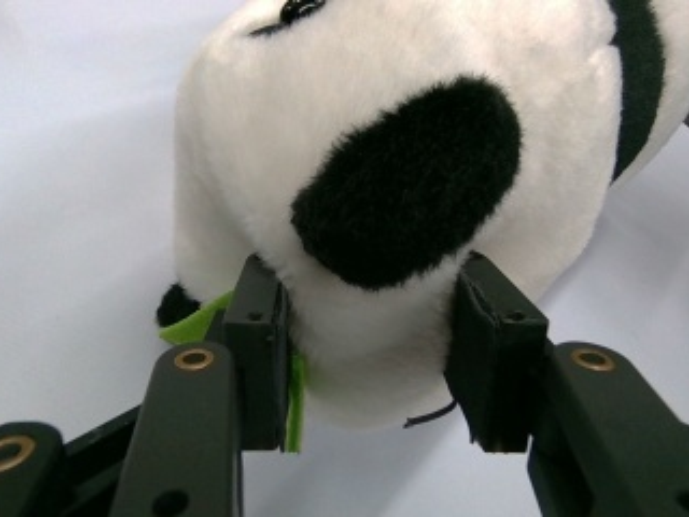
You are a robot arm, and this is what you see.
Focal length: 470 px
Relative to the camera, is the spot at pixel (283, 436) farther off than the spot at pixel (410, 477)? Reply YES or NO.
Answer:
NO
Work out how far the panda near (405, 162) is from the camera's viewpoint. Answer in a sentence.
Answer:
From where the picture was taken, the panda near (405, 162) is about 10.0 centimeters away.
Which has the larger distance to the camera, the spot at pixel (113, 384) or the spot at pixel (119, 145)? Answer in a sentence.
Answer:
Comparing how far the spot at pixel (113, 384) and the spot at pixel (119, 145) are from the camera, the farther is the spot at pixel (119, 145).
